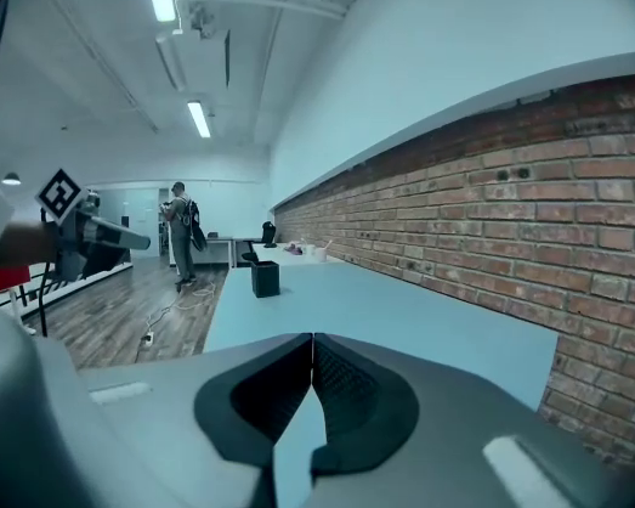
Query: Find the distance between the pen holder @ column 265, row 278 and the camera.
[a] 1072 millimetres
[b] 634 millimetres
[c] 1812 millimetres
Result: [b] 634 millimetres
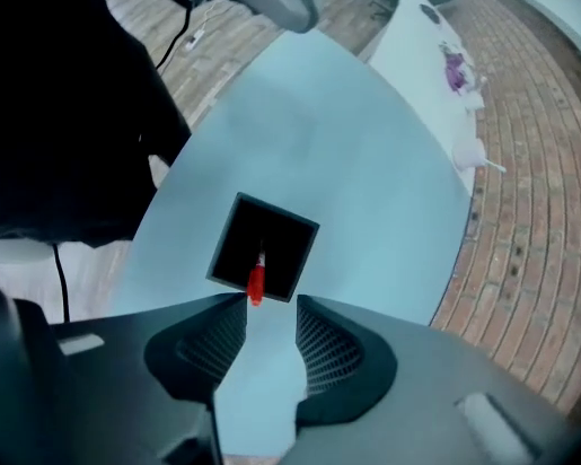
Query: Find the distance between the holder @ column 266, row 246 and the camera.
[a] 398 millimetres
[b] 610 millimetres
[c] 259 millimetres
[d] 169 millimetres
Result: [d] 169 millimetres
